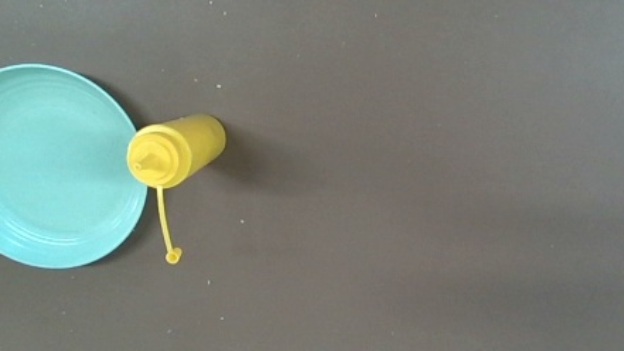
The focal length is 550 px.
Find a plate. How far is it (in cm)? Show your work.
Pixel: (38, 181)
Edges: (21, 65), (60, 267)
Span in pixels = √((60 - 21)² + (267 - 65)²) = 206 px
Real span ≈ 19.7 cm
Depth = focal length · real span / span in pixels = 550 · 19.7 / 206 = 52.6 cm
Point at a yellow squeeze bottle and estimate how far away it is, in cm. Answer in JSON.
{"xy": [167, 150], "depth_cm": 39.7}
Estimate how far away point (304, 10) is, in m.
0.512
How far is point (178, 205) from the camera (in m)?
0.554
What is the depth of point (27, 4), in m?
0.510
